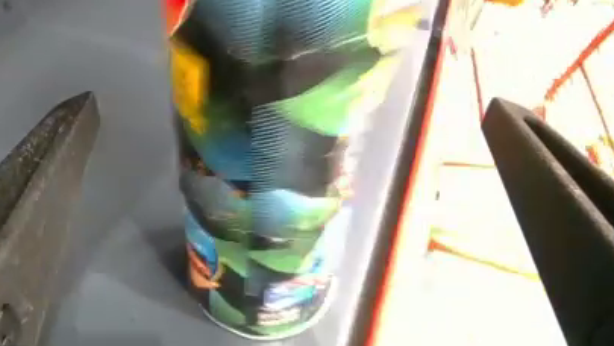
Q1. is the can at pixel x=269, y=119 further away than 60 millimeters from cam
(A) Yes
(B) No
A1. A

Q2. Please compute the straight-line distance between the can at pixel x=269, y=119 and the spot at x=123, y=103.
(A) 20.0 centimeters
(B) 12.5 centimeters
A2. A

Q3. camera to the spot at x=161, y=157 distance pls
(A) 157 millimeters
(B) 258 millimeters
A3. B

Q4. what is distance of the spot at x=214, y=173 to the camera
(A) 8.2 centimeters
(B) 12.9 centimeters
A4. B

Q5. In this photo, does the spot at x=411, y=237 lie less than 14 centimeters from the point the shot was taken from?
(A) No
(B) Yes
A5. A

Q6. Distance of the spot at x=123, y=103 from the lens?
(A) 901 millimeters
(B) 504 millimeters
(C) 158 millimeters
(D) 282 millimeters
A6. D

